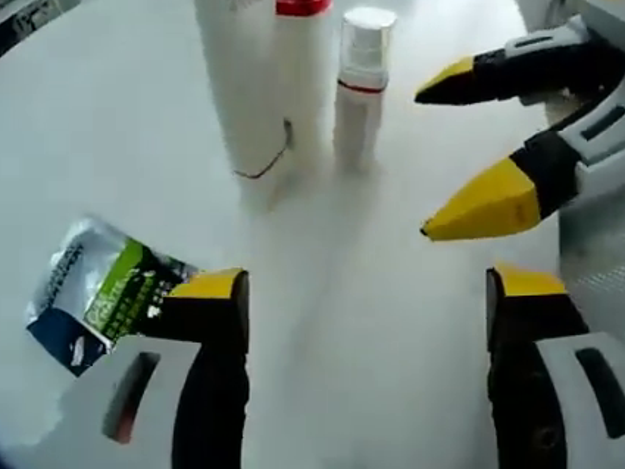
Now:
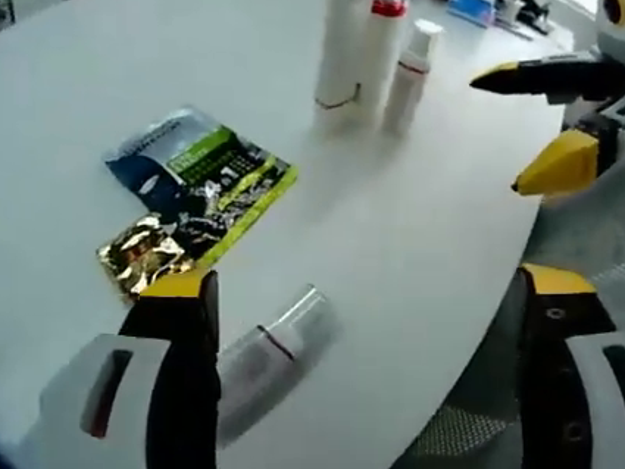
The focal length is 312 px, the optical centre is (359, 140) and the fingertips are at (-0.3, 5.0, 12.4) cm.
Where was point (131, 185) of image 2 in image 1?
[62, 357]
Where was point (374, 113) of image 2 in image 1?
[319, 154]
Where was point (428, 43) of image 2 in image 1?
[380, 43]
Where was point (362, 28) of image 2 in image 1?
[268, 45]
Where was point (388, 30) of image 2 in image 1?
[311, 35]
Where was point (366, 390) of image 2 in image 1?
out of view
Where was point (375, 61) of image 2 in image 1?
[302, 85]
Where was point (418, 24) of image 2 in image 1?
[354, 16]
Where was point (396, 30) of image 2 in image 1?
[322, 33]
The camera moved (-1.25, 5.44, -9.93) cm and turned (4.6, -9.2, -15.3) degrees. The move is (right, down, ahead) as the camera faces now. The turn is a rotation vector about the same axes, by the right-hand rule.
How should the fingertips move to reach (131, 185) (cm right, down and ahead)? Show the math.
In image 1: (62, 357)
Lens distortion: too large to triangulate
Depth by eye ≈ 20.7 cm
Right of the camera ≈ -19.0 cm
Down from the camera ≈ 3.8 cm
From the fingertips = (right, down, depth) - fingertips = (-19.0, 3.8, 20.7) - (-0.3, 5.0, 12.4) = (-18.7, -1.2, 8.3) cm
Would the fingertips close on that exact spot? no
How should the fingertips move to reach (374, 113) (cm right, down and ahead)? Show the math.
In image 1: (319, 154)
Lens distortion: small
With the camera's turn undone = (319, 154) rotated by (-4.6, 9.2, 15.3) degrees = (363, 174)
Parallax in y = 174 - 113 = 61 px
Pixels from centre = 174 - 140 = 34 px
Depth = (focal length * move down - pixels from centre * move ahead) / parallax = (312 * 5.44 - 34 * (-9.93)) / 61 = (1697.28 - (-337.62)) / 61 = 2034.9 / 61 = 33.4 cm
Right of the camera = (x - centre x) * depth / focal length = (374 - 359) * 33.4 / 312 = 1.6 cm
Down from the camera = (y - centre y) * depth / focal length = (113 - 140) * 33.4 / 312 = -2.9 cm
From the fingertips = (right, down, depth) - fingertips = (1.6, -2.9, 33.4) - (-0.3, 5.0, 12.4) = (1.9, -7.9, 21.0) cm
Would the fingertips close on that exact spot? no
